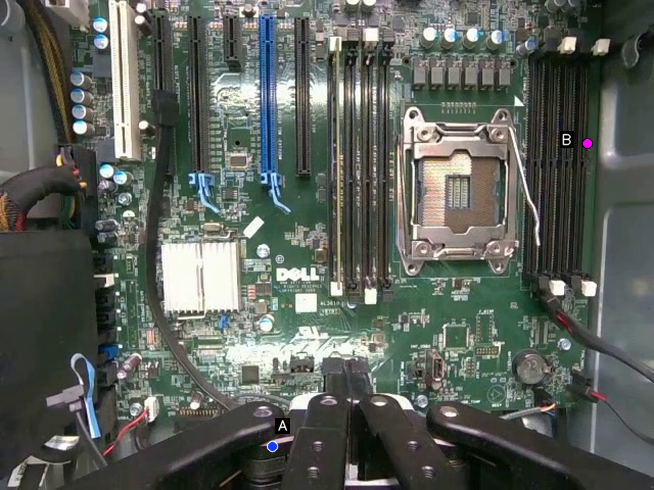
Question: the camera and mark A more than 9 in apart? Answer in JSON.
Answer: {"estimate": false}

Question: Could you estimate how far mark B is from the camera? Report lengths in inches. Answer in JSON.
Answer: {"estimate_in": 9.8}

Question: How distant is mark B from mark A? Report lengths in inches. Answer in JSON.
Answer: {"estimate_in": 10.3}

